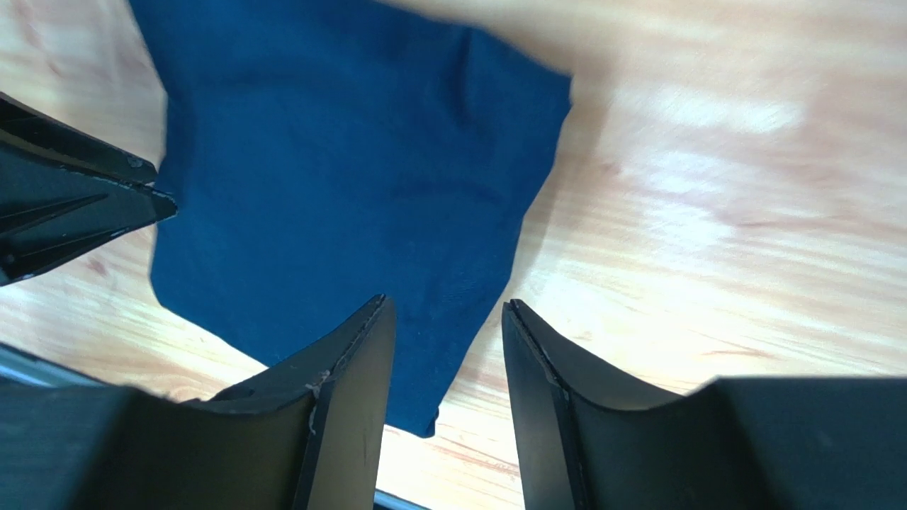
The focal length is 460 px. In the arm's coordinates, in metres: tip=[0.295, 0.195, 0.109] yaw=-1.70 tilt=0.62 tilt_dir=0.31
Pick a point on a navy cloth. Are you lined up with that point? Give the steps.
Navy cloth: pixel (363, 119)
Spot straight below the gripper: (504, 228)
Gap right in the image: about -0.076 m
Gap up in the image: about 0.055 m
Image right, in the arm's axes = (cos(yaw), sin(yaw)) = (cos(-1.70), sin(-1.70)) = (-0.129, -0.992)
Image up, in the arm's axes = (-sin(yaw), cos(yaw)) = (0.992, -0.129)
Move = gap right * image right + gap up * image up = -0.076 * (-0.129, -0.992) + 0.055 * (0.992, -0.129) = (0.064, 0.068) m
New position = tip + move = (0.295, 0.195) + (0.064, 0.068) = (0.359, 0.263) m
Distance to move = sqrt(0.064^2 + 0.068^2) = 0.093 m
Lined up (within 0.02 m)? 0.093 >= 0.02, so no
